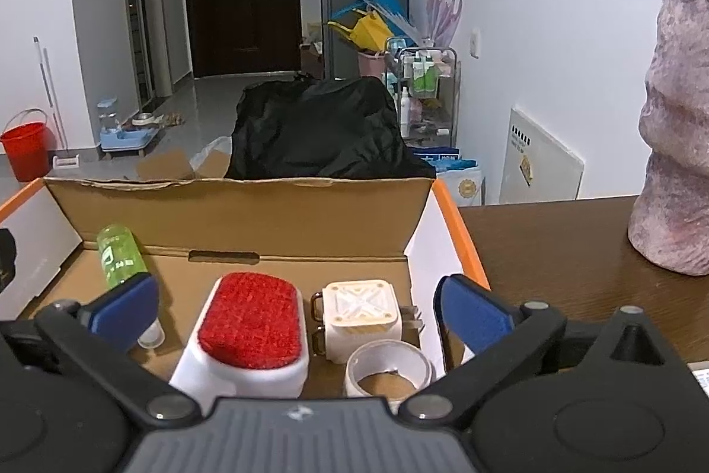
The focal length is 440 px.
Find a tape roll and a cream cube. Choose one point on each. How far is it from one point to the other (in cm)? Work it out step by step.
Tape roll: pixel (386, 365), depth ≈ 22.0 cm
Cream cube: pixel (359, 315), depth ≈ 23.0 cm
Offset in the image plane ≈ 3.1 cm
Depth offset = 23.0 − 22.0 = 1.0 cm
Total distance = √(offset in the image plane² + depth offset²) = √(3.1² + 1.0²) = 3.3 cm
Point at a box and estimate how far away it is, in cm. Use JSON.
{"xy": [450, 213], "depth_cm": 25.3}
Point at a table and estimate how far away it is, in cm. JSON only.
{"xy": [567, 279], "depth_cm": 28.4}
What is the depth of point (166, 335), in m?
0.263
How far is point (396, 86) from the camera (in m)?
1.778
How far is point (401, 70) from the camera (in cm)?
167.7
